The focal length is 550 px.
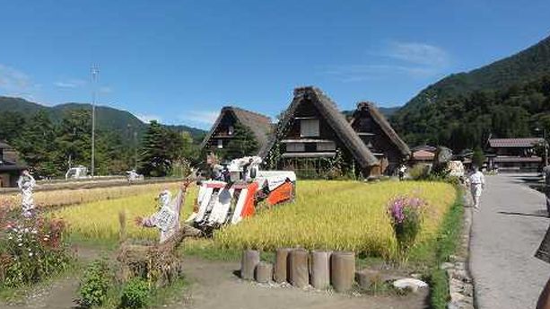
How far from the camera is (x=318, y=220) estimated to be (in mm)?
11692

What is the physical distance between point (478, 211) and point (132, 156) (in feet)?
191

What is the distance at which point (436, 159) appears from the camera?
109 feet

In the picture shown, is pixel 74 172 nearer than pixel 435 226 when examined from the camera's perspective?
No

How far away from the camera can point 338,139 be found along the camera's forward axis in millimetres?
33316

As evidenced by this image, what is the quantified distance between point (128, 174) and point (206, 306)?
34.8 meters

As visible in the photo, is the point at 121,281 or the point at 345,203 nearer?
the point at 121,281

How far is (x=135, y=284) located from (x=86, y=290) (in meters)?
0.60

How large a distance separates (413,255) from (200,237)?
4444 millimetres

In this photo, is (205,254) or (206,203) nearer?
(205,254)

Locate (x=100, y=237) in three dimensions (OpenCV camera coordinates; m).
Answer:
(-3.94, 1.87, 12.25)

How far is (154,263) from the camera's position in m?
7.58

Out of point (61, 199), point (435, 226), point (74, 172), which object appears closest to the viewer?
point (435, 226)

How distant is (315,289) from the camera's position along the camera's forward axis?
25.0 ft

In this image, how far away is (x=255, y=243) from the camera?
1028 cm

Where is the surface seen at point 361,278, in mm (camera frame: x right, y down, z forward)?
(1182, 1706, 7507)

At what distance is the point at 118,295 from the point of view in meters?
7.03

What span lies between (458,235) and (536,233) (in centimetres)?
184

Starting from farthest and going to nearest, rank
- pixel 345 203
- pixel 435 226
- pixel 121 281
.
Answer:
pixel 345 203 → pixel 435 226 → pixel 121 281

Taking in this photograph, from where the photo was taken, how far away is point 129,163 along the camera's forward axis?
66.2 m

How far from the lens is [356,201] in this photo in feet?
50.6

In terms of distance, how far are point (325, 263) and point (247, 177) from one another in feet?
26.1

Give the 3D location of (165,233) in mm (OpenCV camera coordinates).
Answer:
(-1694, 1215, 8433)
